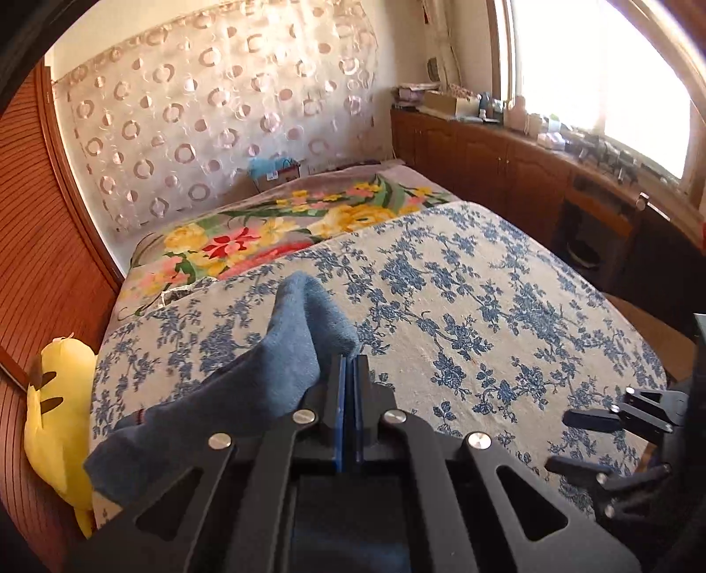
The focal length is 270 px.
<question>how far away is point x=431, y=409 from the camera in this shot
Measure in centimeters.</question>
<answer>20.5cm.</answer>
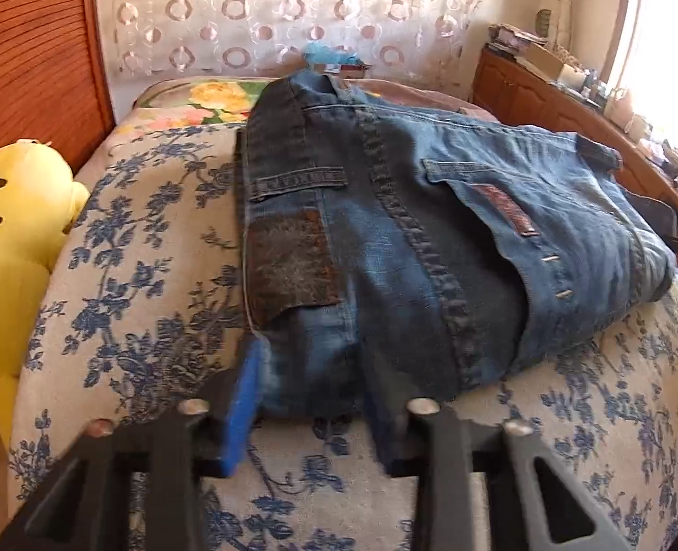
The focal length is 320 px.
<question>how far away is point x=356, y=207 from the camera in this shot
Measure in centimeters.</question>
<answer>15.9cm.</answer>
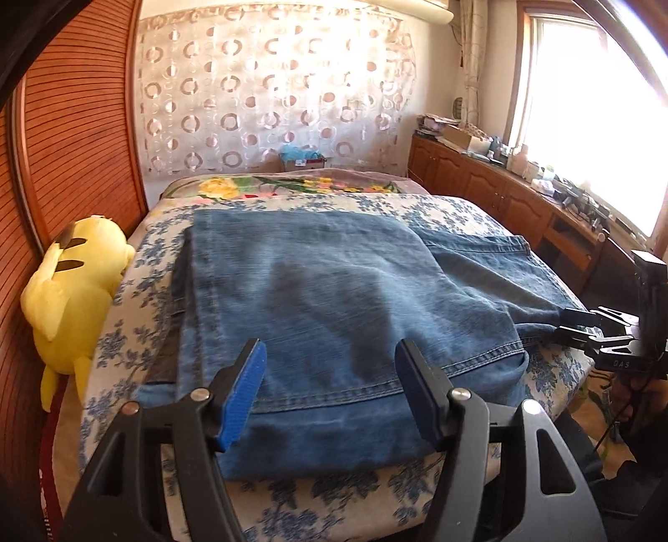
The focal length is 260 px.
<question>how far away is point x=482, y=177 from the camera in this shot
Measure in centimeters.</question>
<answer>143.3cm.</answer>
